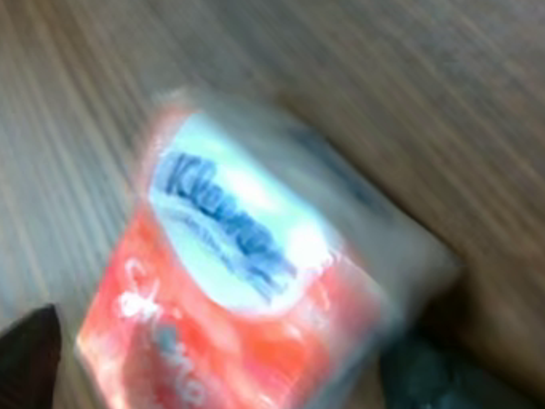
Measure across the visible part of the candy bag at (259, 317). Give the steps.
Real size ≈ 5.1 cm
Endpoints: (136, 208), (345, 393)
Apparent size = √((345 − 136)² + (393 − 208)²) = 279 px
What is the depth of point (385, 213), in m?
0.090
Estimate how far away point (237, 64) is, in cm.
11.9
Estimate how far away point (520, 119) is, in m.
0.082
